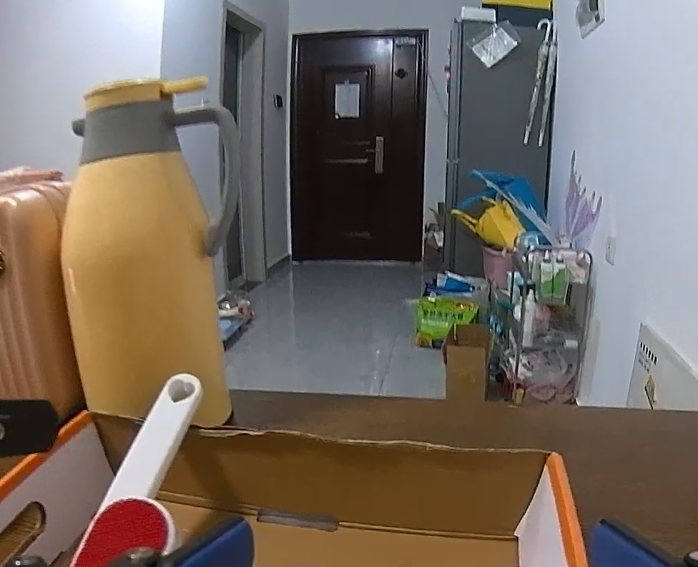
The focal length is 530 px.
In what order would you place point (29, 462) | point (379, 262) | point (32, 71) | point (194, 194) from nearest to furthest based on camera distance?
point (29, 462) < point (194, 194) < point (32, 71) < point (379, 262)

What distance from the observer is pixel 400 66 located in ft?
14.331

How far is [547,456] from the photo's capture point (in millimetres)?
284

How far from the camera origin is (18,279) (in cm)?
41.1

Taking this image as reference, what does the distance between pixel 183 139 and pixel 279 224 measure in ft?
5.747

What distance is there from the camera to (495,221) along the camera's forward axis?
2.497 m

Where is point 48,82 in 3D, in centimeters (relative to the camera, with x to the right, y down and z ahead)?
(-175.0, -125.0, 259.1)

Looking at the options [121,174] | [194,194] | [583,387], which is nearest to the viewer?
[121,174]

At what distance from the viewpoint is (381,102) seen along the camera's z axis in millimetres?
4468

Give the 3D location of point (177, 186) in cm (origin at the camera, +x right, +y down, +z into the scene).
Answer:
(-14.2, -8.5, 42.3)

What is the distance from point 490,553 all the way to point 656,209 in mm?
1271

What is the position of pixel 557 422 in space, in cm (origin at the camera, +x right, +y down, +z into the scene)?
(19.3, 12.6, 45.6)

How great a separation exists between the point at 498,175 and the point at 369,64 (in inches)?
94.88

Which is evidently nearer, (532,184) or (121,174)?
(121,174)

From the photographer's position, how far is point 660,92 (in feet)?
4.008

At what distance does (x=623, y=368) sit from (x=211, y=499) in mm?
1418

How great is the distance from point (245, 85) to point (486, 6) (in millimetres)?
1959

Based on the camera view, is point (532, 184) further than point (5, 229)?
Yes

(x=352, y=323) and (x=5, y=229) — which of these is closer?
(x=5, y=229)

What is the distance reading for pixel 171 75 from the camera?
264.8 cm

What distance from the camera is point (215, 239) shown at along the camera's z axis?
1.435 ft

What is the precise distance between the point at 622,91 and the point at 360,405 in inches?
61.55

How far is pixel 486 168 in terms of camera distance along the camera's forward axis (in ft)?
9.269
